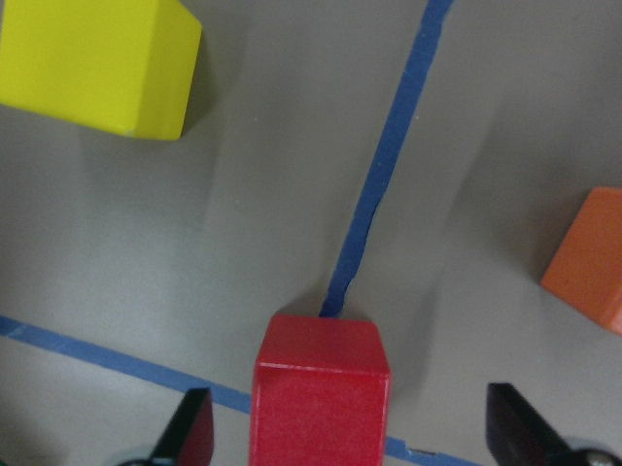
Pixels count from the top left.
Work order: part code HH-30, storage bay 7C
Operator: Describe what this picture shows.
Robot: A red block sits between dark gripper tips on a grey surface marked with blue lines, with a yellow block and an orange block nearby.
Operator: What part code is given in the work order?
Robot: HH-30
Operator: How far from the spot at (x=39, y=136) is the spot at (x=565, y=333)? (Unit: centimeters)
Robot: 25.0
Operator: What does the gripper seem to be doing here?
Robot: Picking up or placing a block
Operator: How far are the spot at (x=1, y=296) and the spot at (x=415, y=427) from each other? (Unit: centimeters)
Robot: 20.5
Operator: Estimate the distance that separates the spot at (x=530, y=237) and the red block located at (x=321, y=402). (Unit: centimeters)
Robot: 11.4
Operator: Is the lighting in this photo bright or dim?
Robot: Fairly dim
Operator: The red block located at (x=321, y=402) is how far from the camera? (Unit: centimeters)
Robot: 16.4
